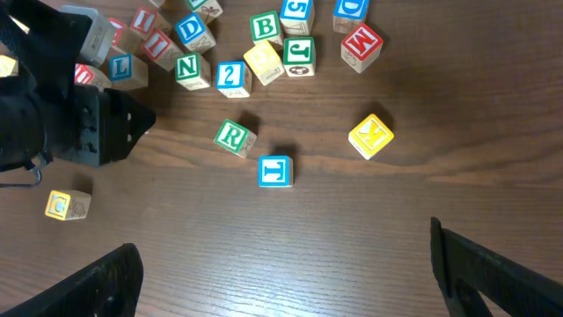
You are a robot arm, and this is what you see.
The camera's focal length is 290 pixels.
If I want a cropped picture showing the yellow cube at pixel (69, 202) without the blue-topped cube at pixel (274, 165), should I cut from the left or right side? right
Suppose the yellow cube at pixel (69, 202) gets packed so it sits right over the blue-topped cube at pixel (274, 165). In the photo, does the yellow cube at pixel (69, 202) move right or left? right
